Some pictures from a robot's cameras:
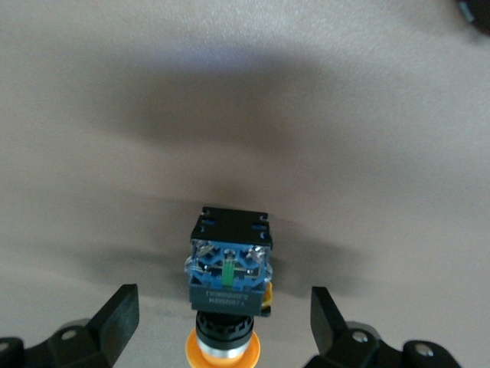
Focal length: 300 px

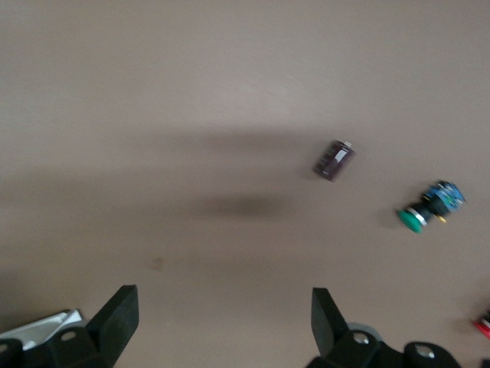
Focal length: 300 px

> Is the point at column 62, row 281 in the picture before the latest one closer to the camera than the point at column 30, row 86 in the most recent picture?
Yes
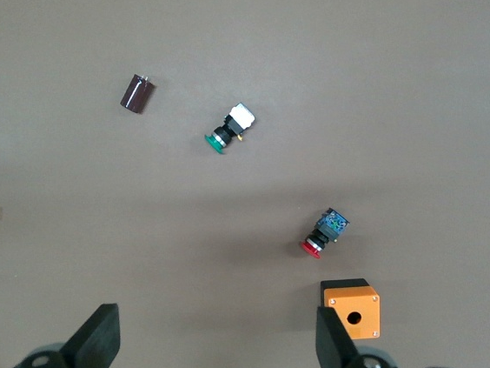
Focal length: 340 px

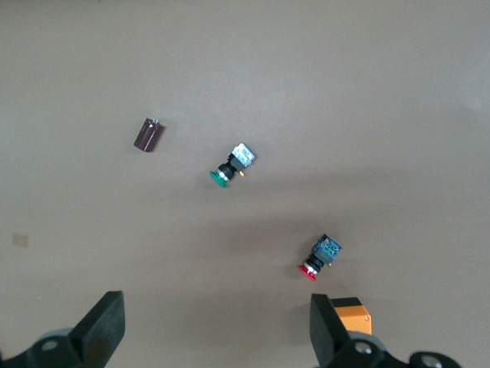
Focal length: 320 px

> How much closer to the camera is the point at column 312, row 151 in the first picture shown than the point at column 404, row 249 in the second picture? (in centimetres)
31.5 centimetres
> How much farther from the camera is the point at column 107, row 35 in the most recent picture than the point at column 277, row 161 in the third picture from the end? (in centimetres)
10.2 centimetres
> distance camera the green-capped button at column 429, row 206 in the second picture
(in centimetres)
Roughly 40.6 centimetres
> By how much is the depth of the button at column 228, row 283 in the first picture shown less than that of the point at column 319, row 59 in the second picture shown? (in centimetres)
26.3 centimetres
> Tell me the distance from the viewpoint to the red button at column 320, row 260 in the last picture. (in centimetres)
Roughly 55.3 centimetres
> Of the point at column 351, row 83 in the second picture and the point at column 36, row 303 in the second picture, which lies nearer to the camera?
The point at column 351, row 83 in the second picture
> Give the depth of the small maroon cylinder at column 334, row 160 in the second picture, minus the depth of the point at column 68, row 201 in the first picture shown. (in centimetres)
25.2 centimetres
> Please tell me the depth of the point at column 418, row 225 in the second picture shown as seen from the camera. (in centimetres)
Roughly 40.8 centimetres
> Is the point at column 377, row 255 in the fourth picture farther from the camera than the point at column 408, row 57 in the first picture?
Yes
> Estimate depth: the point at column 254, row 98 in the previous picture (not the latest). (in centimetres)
Roughly 52.3 centimetres
